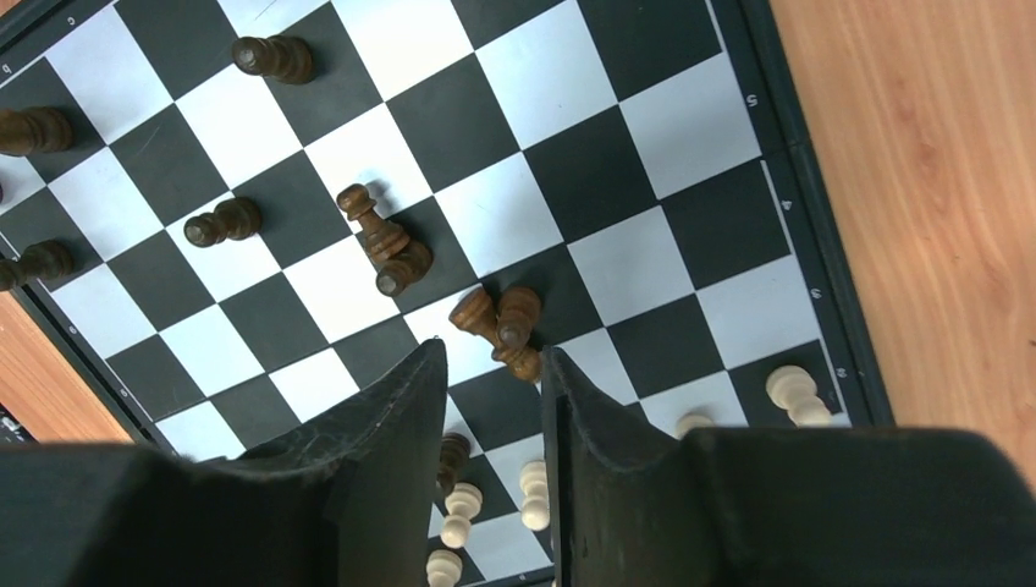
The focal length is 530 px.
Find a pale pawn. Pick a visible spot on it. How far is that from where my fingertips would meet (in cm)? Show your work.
Where the fingertips would meet: pixel (491, 354), depth ~ 14.9 cm
Pale pawn: pixel (466, 495), depth ~ 23.0 cm
Ahead = object depth - fingertip depth = 23.0 - 14.9 = 8.1 cm
Right of the fingertips ~ -1.5 cm
Down from the fingertips ~ 7.2 cm
Distance = sqrt(ahead**2 + right**2 + down**2) = sqrt(8.1**2 + (-1.5)**2 + 7.2**2) = 10.9 cm
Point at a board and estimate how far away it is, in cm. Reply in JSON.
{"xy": [573, 137], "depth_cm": 17.7}
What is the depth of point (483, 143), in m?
0.182
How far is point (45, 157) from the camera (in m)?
0.203
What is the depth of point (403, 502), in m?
0.091
